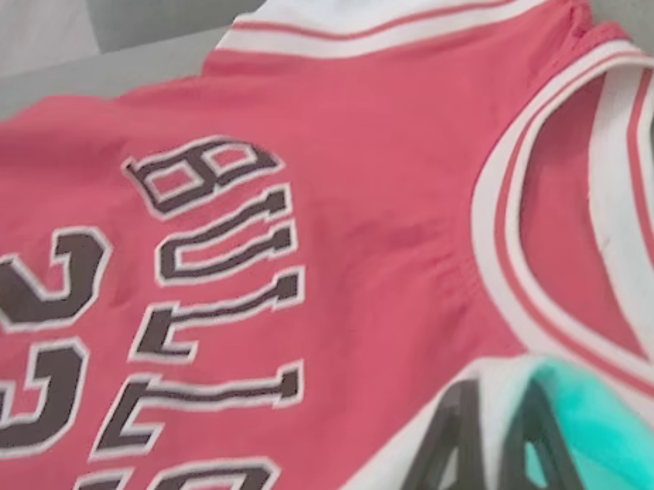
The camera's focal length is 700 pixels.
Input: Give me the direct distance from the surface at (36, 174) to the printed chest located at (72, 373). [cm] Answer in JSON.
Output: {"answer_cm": 10.5}
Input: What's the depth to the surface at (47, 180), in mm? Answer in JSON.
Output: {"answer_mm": 315}
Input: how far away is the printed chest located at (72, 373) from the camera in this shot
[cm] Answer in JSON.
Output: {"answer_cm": 24.8}
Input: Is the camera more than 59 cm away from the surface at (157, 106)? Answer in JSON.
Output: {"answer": false}
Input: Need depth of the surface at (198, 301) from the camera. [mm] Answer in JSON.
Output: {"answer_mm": 248}
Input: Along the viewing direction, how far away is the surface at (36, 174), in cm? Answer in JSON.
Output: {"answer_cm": 31.9}
